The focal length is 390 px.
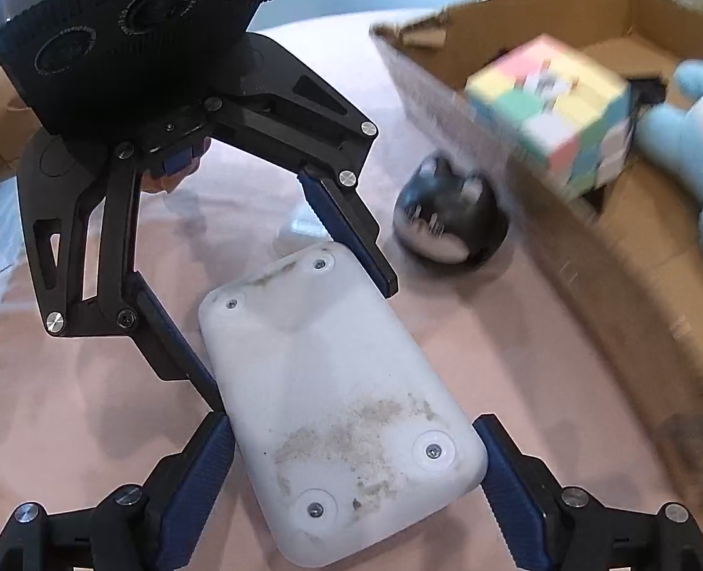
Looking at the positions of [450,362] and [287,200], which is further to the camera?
[287,200]

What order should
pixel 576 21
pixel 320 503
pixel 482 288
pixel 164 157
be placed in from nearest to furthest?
pixel 320 503
pixel 164 157
pixel 482 288
pixel 576 21

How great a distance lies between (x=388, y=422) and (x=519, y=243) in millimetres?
137

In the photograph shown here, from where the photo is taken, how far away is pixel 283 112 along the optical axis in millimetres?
127

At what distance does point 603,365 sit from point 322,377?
0.414 ft

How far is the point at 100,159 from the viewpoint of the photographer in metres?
0.10

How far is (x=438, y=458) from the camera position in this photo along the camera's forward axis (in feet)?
0.28

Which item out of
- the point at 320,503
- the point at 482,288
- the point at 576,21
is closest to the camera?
the point at 320,503

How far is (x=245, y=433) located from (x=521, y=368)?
112 millimetres

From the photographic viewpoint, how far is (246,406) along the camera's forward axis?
0.10 meters

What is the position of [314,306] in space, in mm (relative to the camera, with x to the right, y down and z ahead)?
(-11, 6, 117)

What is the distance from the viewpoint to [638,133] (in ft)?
0.60

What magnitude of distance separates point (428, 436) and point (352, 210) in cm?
7.9

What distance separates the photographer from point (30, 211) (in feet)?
0.31

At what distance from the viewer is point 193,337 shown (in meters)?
0.17

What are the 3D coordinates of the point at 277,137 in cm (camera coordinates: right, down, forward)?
(-2.5, -5.1, 12.4)

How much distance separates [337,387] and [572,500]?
6.5cm

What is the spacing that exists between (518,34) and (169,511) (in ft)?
1.16

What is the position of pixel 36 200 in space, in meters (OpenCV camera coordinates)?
(-0.103, -0.030, 0.094)

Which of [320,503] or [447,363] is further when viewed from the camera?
[447,363]

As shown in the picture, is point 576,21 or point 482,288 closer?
point 482,288

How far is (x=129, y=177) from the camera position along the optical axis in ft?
0.34

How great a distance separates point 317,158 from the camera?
5.07 inches
